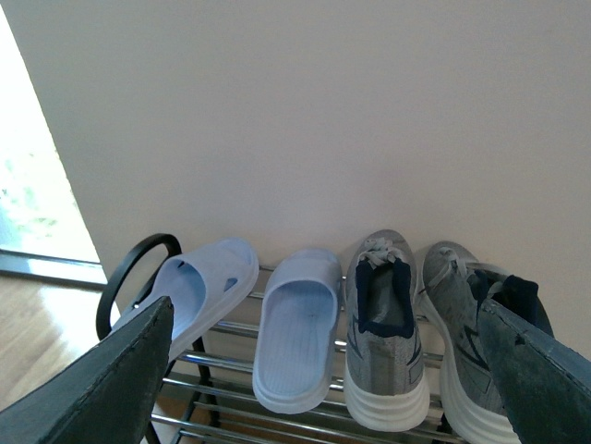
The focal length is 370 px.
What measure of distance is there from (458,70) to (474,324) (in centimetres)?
27.1

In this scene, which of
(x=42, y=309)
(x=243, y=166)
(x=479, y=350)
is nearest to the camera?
(x=479, y=350)

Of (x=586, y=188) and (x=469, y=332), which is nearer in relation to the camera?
(x=469, y=332)

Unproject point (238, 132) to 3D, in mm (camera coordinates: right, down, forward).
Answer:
(-76, -126, 494)

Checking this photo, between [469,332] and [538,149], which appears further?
[538,149]

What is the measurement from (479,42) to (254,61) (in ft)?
0.82

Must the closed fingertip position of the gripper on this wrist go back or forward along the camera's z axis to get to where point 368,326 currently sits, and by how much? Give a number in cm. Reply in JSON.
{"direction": "forward", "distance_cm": 22.7}

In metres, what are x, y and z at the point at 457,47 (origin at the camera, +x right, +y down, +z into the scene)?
(0.175, -0.192, 0.393)

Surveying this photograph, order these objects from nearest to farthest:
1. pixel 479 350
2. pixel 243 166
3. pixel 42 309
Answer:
pixel 479 350
pixel 243 166
pixel 42 309

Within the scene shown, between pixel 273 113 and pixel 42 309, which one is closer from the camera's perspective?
pixel 273 113

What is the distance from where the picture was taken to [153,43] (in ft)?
1.50

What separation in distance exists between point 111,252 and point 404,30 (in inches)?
23.31

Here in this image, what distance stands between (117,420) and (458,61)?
448mm

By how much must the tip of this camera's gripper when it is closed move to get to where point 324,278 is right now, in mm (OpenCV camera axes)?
(27, 40, 337)

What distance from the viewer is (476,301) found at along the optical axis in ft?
1.16

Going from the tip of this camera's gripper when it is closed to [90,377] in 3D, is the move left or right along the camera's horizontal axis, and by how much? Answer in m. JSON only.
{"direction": "left", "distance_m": 0.046}

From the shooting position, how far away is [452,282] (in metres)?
0.40

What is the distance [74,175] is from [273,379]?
0.47 meters

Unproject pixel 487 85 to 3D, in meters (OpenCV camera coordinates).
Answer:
(0.213, -0.156, 0.406)

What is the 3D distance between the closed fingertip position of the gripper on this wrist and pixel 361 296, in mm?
270

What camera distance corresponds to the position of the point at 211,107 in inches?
19.04

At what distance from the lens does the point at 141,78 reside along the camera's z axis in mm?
482

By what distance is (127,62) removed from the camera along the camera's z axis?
475 millimetres

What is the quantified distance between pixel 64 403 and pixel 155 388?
0.094ft

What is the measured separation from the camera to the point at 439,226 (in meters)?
0.50

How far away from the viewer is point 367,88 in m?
0.43

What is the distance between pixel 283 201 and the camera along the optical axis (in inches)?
21.03
